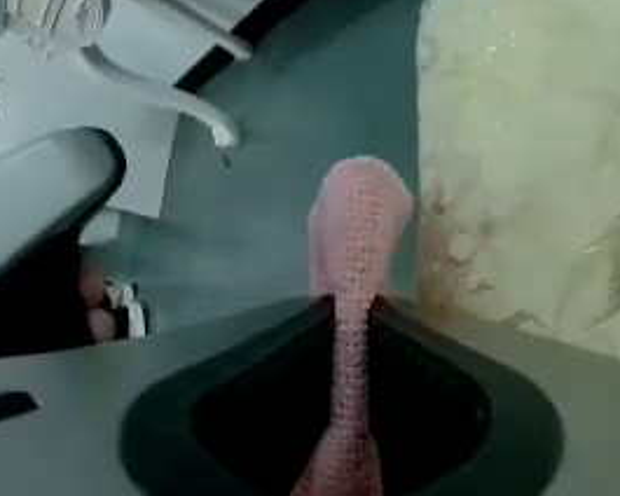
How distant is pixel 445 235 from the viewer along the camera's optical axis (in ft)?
0.373

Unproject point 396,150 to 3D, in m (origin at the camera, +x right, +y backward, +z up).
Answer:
(0.173, -0.672, 0.189)

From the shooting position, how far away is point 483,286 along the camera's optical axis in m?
0.101

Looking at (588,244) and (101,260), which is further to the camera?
(101,260)

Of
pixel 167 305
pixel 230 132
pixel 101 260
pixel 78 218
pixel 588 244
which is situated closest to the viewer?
pixel 588 244

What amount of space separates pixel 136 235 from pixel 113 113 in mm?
573

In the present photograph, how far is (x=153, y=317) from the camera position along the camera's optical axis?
139.1cm

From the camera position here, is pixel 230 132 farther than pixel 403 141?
Yes

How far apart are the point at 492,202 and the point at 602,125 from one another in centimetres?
4.0

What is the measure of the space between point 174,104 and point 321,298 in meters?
1.011

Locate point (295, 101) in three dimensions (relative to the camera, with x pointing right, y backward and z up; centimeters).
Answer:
(-4.7, -92.3, 40.1)

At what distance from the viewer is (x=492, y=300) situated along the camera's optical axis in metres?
0.098

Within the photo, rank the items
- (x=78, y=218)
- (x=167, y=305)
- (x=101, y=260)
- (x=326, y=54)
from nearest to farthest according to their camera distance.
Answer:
(x=78, y=218), (x=326, y=54), (x=167, y=305), (x=101, y=260)

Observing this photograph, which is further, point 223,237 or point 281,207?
point 223,237

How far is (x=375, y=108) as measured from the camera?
2.348 feet

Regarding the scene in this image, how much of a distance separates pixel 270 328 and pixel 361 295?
29mm

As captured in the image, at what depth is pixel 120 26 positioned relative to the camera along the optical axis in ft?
3.637

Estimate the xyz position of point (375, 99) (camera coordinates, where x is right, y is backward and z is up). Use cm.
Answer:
(14.3, -71.7, 32.3)

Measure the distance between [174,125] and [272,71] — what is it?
28.22 inches

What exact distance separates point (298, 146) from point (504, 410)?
2.908 feet

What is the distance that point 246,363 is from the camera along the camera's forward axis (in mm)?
80

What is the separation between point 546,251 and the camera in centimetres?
8.7

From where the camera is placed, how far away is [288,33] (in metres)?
0.994
